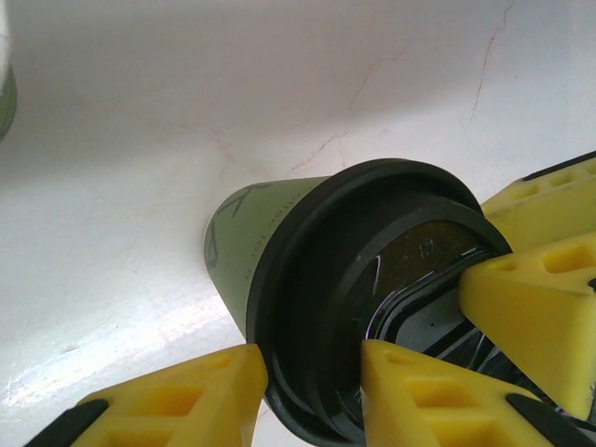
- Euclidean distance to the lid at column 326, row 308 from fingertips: 1.9 centimetres
